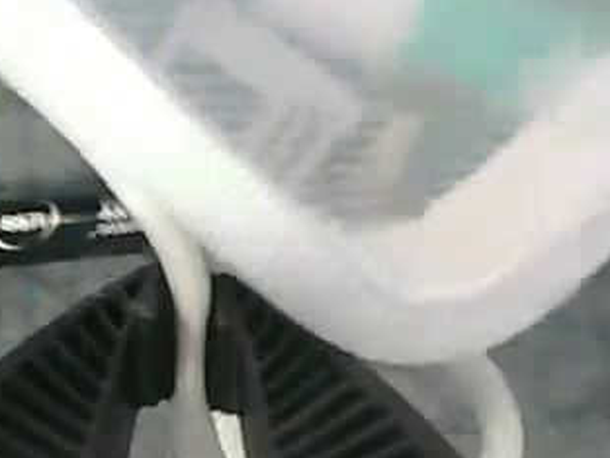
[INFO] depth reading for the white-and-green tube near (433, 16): 14 centimeters
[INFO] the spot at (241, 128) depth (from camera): 14 centimeters
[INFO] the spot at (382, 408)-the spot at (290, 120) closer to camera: the spot at (382, 408)
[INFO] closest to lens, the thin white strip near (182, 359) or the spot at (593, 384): the thin white strip near (182, 359)
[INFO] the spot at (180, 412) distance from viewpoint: 13 centimeters
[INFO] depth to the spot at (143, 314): 12 centimeters
